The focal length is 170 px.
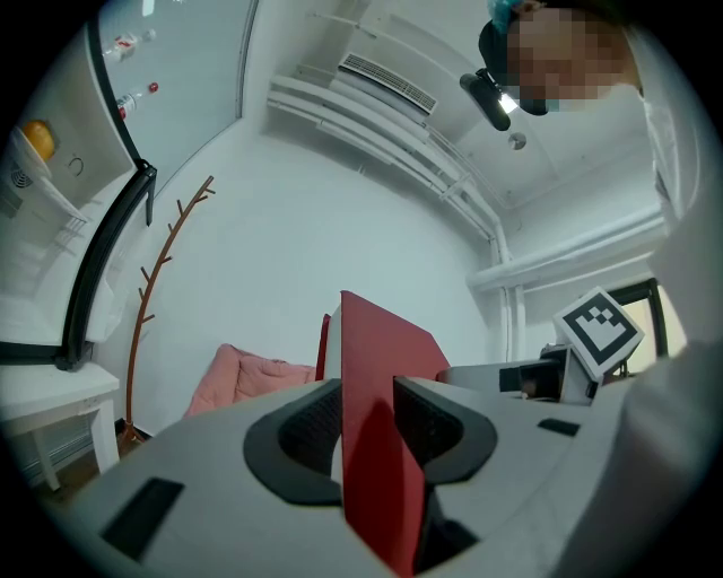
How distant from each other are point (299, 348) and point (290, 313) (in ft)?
0.712

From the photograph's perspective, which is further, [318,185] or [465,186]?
[465,186]

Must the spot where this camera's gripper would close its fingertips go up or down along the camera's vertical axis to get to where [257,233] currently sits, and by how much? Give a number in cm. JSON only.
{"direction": "up", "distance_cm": 42.7}

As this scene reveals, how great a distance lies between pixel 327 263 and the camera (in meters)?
1.157

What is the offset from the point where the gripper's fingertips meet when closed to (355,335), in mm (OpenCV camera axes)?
(-15, -16, 22)

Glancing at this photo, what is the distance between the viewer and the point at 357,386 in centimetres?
10.8

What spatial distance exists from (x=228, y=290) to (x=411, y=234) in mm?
1581

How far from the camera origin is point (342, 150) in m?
1.519

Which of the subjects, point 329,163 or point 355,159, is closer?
point 329,163

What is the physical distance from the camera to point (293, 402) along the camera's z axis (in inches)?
2.91

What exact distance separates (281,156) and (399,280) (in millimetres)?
1524

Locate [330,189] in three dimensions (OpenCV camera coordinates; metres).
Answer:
(-0.288, -0.868, 1.327)

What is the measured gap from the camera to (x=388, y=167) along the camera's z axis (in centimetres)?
175.0

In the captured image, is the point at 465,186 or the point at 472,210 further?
the point at 472,210

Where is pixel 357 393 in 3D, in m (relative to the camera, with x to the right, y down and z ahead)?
(-0.004, 0.071, 0.105)

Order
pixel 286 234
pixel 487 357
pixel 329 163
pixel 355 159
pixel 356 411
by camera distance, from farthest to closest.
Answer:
pixel 487 357, pixel 355 159, pixel 329 163, pixel 286 234, pixel 356 411

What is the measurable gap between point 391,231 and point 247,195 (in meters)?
1.208

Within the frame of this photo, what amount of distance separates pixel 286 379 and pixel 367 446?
0.886 metres

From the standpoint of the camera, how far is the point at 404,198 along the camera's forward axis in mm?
1718

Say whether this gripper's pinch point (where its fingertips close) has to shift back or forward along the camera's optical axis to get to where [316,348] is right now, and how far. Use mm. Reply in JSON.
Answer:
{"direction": "forward", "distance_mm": 880}

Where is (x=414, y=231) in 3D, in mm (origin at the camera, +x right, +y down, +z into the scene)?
(506, -582, 1629)

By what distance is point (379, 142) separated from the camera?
1249 millimetres

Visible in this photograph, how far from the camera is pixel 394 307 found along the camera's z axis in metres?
1.312

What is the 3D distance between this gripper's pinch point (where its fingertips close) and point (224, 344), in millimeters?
978

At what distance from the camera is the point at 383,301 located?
1.279 metres

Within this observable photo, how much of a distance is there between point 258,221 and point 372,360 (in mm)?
1253

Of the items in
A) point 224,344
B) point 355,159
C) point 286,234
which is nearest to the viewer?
point 224,344
